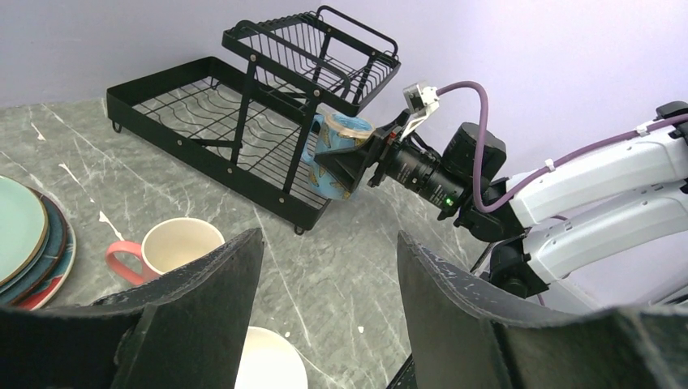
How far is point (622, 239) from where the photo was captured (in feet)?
1.382

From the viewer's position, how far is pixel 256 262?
0.139 metres

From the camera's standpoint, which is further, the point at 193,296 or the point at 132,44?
the point at 132,44

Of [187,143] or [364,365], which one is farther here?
[187,143]

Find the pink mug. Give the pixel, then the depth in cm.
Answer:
[174,246], 40.2 cm

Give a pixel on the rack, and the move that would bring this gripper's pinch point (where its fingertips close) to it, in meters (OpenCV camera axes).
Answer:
(242, 105), offset (-0.135, -0.145, 0.342)

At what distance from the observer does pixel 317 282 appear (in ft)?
1.723

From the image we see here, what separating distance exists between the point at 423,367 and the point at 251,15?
861 mm

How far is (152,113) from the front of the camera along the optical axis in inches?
25.64

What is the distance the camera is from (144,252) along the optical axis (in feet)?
1.149

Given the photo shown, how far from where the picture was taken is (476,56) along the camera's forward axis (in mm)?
730

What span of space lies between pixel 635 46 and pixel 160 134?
802 mm

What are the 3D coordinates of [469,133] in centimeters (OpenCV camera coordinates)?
(15.6, -7.8, 43.1)

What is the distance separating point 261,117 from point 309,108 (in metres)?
0.359

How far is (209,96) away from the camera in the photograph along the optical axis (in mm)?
772

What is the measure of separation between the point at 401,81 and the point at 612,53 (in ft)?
1.353

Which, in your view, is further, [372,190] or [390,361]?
[372,190]

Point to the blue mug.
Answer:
(326, 185)

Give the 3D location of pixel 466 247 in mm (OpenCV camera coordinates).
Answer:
(256, 106, 726)

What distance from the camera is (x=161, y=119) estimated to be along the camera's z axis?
65.1cm
